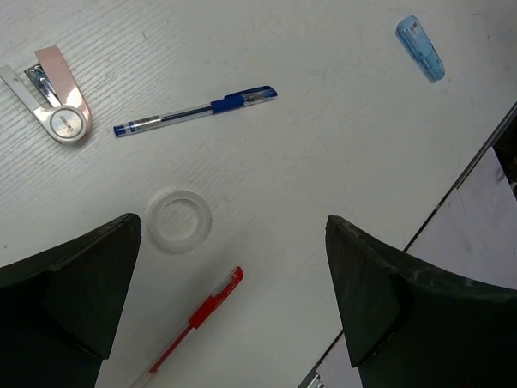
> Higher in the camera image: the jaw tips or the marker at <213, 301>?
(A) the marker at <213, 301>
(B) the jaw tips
B
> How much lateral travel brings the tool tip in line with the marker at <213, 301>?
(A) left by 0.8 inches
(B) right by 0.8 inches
A
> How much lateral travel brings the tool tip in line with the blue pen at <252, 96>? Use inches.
Right by 0.5 inches
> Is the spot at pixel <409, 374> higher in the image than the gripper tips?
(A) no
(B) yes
A
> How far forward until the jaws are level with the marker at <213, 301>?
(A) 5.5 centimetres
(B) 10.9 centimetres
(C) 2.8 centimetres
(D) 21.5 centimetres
C
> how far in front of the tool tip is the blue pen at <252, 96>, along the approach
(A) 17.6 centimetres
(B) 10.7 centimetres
A
